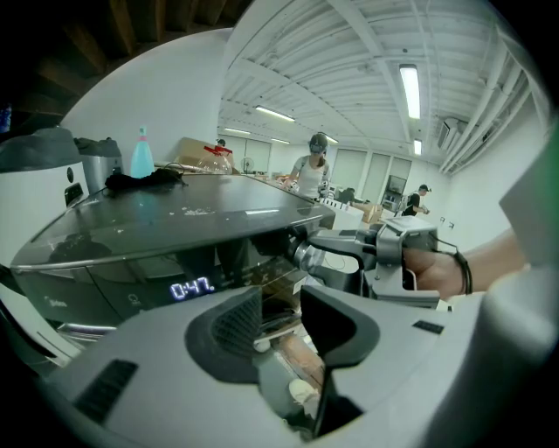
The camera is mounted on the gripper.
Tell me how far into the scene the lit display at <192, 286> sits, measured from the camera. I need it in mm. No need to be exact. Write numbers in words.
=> one hundred sixteen millimetres
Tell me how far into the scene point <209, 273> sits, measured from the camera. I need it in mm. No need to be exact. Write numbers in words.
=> one hundred twenty-four millimetres
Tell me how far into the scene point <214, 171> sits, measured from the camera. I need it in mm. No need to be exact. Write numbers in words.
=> seven hundred sixty millimetres
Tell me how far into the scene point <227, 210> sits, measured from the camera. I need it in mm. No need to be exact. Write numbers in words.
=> one hundred eighty-nine millimetres
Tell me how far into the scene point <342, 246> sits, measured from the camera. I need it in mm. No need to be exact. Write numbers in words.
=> one hundred sixty-three millimetres
